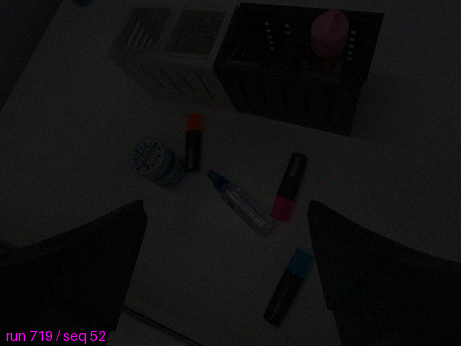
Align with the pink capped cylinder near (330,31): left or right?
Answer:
Right.
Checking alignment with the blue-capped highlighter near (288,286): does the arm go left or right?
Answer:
Right.
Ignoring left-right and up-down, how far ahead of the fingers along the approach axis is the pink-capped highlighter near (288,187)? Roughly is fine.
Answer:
17cm.
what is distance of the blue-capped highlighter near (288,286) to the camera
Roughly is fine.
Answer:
37cm.
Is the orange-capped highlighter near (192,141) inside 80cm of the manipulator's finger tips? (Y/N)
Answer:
Y.
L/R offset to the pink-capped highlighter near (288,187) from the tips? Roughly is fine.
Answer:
Right 8cm.
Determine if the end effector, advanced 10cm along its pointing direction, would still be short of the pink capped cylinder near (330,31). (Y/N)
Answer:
Y.
